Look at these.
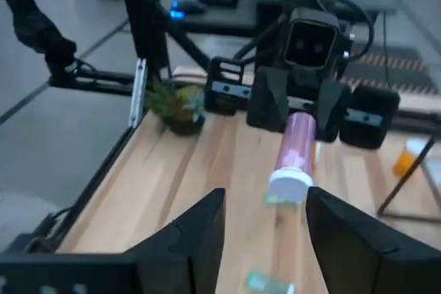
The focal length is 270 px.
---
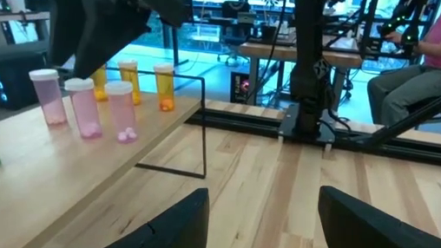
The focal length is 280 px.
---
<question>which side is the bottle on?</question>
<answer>left</answer>
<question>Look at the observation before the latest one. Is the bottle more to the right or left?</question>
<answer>right</answer>
